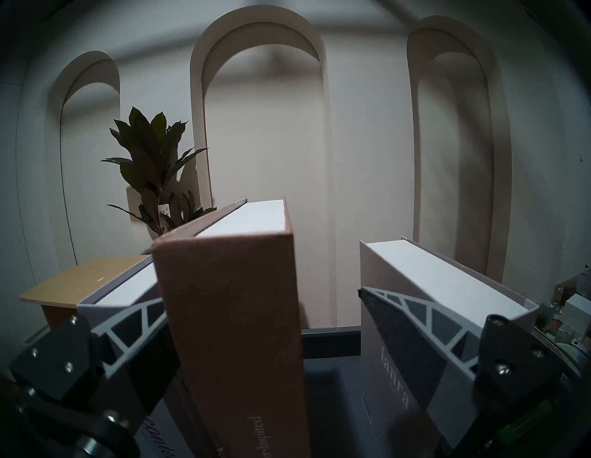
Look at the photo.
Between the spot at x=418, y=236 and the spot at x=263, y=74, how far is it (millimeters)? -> 1536 millimeters
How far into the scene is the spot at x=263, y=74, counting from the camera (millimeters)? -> 1364 millimeters
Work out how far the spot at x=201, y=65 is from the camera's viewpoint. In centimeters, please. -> 131.4 centimeters
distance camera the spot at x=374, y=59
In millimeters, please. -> 1174 millimeters
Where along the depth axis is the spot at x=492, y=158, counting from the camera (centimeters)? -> 144.7 centimeters
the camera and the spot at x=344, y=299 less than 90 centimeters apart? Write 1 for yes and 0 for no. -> 0
